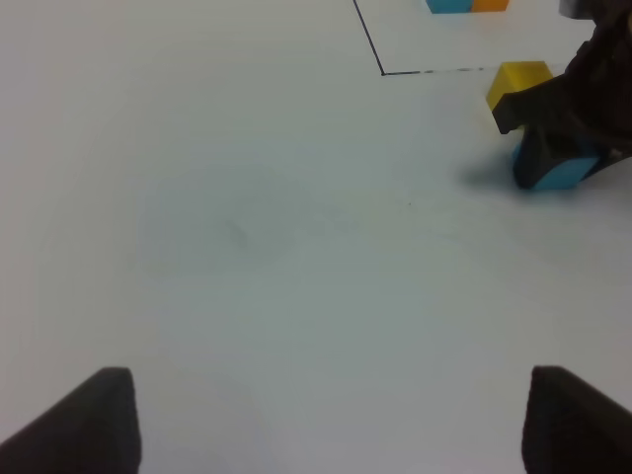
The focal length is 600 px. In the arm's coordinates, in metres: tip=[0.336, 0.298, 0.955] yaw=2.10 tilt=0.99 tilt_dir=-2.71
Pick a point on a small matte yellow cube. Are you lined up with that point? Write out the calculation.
Small matte yellow cube: pixel (516, 76)
Going straight down, the gripper lands: below the image
Error right in the image ≈ 0.188 m
Error up in the image ≈ 0.336 m
Image right, in the arm's axes = (cos(yaw), sin(yaw)) = (cos(2.10), sin(2.10)) = (-0.505, 0.863)
Image up, in the arm's axes = (-sin(yaw), cos(yaw)) = (-0.863, -0.505)
Move = error right × image right + error up × image up = 0.188 × (-0.505, 0.863) + 0.336 × (-0.863, -0.505) = (-0.385, -0.007) m
Target = tip + move = (0.336, 0.298) + (-0.385, -0.007) = (-0.049, 0.291) m
Distance to move = √((-0.385)² + (-0.007)²) = 0.385 m
Lined up (within 0.02 m)? 0.385 ≥ 0.02, so no
